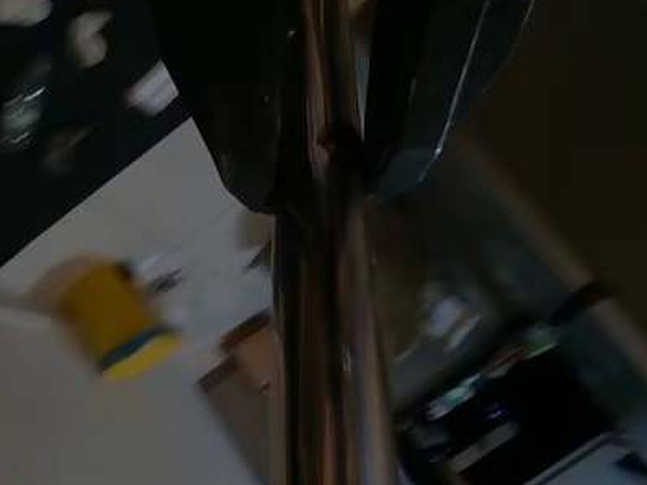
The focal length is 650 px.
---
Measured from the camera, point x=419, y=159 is 91 millimeters away.
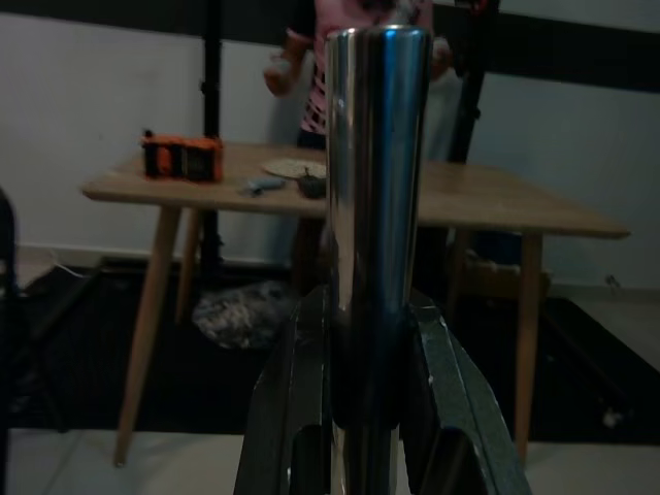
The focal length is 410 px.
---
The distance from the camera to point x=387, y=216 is 71 millimeters.
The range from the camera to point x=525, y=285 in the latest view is 907 millimeters.
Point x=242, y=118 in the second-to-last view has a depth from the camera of 78 millimeters.
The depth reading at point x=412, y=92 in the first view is 78 millimeters.
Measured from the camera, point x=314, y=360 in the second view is 72 millimeters away.
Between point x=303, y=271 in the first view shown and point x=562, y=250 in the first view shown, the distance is 1208 millimeters.
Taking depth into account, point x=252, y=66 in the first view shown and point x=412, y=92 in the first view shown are 20 millimeters apart.
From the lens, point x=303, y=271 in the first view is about 88 millimeters away.
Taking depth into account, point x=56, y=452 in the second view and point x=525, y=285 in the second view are 1110 millimeters apart.
